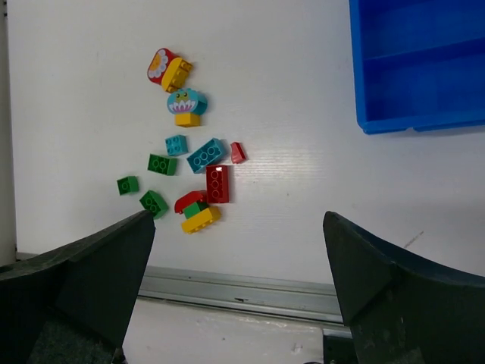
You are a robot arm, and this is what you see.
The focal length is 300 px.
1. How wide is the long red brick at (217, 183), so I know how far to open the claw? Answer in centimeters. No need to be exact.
Maybe 4 cm.
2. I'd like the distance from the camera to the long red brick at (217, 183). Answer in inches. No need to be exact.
About 19 in.
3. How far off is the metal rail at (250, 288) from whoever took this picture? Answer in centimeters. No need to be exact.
51 cm or so.
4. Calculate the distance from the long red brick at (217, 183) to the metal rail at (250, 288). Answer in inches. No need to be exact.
Straight line: 7 in.
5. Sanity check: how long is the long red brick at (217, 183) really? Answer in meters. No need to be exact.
About 0.06 m.
